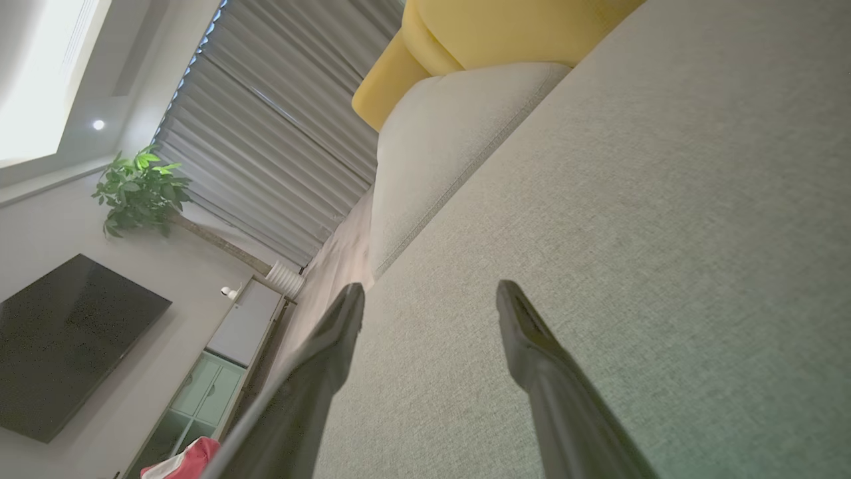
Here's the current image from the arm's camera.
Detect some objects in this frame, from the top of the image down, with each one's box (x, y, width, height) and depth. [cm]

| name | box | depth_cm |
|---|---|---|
| gray fabric sofa | [315, 0, 536, 479] | 17.0 |
| yellow cushion | [417, 0, 227, 70] | 87.7 |
| yellow cushion | [400, 0, 63, 76] | 164.3 |
| gray curtain | [155, 0, 247, 265] | 346.0 |
| yellow cushion | [352, 33, 79, 98] | 250.4 |
| green potted plant | [92, 145, 180, 132] | 275.4 |

